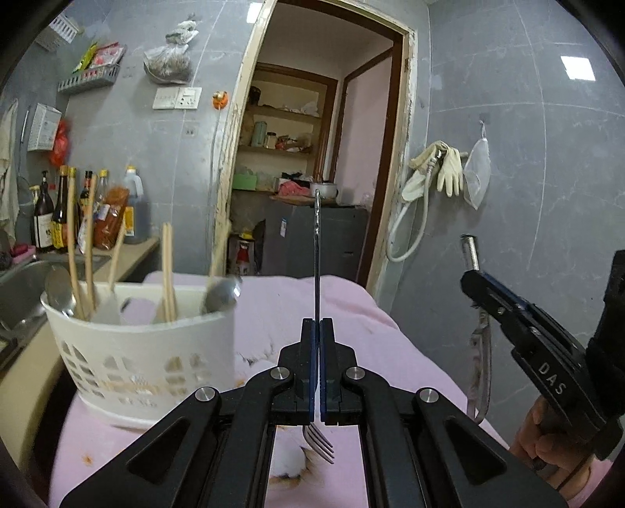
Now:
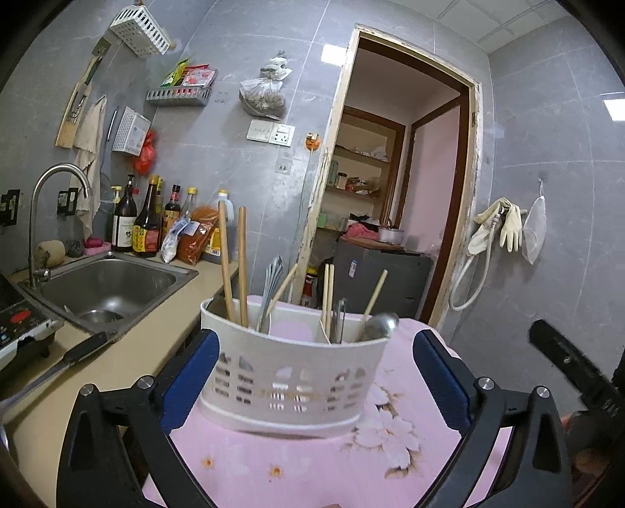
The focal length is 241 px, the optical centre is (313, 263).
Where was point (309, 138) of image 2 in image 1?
[215, 96]
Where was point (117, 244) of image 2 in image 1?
[40, 245]
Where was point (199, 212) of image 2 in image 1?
[111, 194]
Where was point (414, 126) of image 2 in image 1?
[347, 79]
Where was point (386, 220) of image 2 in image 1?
[320, 175]
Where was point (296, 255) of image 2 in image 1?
[212, 221]
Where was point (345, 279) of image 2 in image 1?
[276, 240]
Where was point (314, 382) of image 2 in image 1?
[144, 372]
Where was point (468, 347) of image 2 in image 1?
[414, 300]
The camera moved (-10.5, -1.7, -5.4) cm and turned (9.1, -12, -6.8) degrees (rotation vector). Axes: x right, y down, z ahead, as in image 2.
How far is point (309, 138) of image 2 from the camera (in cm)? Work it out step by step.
Same point in image 1: (215, 96)
Lens distortion: too large to triangulate
Depth by eye: about 79.6 cm
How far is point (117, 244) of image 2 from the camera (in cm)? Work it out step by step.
Same point in image 1: (40, 245)
Lens distortion: too large to triangulate
Depth by eye: about 59.1 cm
